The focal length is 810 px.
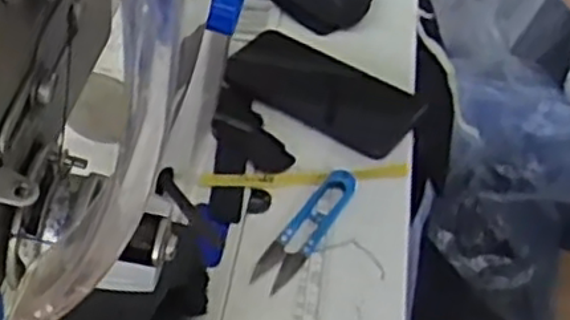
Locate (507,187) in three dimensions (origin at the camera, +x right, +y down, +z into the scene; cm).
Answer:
(23.6, 3.0, 87.2)

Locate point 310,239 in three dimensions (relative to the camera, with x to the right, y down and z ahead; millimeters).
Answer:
(18, 54, 553)

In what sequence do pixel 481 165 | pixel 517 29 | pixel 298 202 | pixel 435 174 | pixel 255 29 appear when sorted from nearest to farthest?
pixel 298 202
pixel 435 174
pixel 255 29
pixel 481 165
pixel 517 29

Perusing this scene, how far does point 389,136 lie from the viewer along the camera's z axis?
61.8 centimetres

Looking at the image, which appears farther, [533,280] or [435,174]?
[533,280]

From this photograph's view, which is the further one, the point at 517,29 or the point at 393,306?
the point at 517,29

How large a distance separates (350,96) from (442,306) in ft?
1.066

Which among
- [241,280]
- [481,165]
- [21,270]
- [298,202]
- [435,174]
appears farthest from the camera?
[481,165]

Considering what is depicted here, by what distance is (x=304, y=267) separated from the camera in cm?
53.6

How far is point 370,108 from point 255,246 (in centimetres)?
16.1

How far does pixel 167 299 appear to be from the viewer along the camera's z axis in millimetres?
492

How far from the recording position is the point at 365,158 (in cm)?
60.7

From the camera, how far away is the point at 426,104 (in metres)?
0.657

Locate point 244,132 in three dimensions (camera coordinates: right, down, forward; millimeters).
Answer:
(-31, -21, 618)

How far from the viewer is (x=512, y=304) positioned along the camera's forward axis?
0.882 m

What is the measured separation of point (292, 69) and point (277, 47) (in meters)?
0.031

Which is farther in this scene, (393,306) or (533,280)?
(533,280)

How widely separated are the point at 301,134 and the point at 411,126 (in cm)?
8.5

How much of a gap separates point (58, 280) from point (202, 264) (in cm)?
38.6

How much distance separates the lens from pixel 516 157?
857 millimetres

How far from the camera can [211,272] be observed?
519mm

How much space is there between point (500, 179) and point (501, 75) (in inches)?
5.15

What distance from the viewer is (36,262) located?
0.455ft
